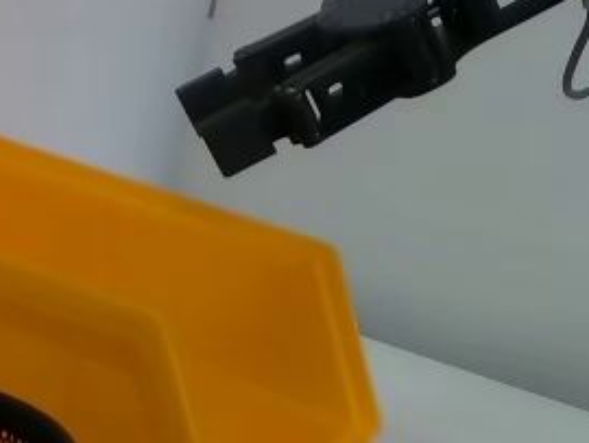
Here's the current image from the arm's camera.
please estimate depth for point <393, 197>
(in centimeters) Approximately 85.7cm
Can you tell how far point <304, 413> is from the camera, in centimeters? Approximately 49.1cm
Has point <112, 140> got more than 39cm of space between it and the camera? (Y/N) Y
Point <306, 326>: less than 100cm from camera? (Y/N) Y
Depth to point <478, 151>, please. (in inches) Approximately 32.8in
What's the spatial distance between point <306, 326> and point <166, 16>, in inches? Approximately 14.9in
